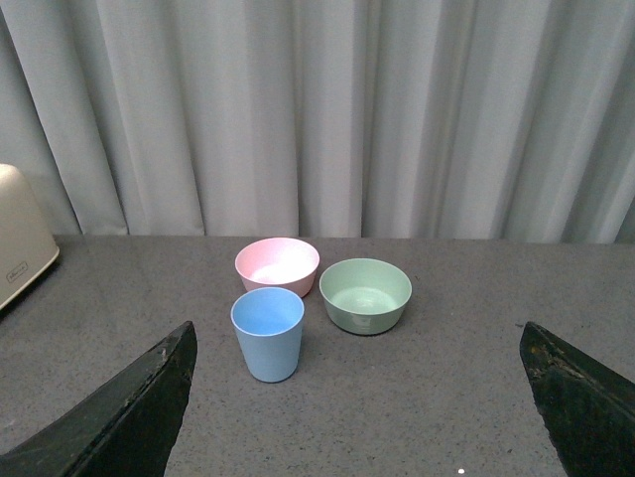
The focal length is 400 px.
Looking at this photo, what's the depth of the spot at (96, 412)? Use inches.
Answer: 2.7
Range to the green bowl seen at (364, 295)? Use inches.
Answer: 21.9
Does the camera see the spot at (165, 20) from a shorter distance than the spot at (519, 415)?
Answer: No
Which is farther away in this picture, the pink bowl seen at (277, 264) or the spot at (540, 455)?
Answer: pink bowl seen at (277, 264)
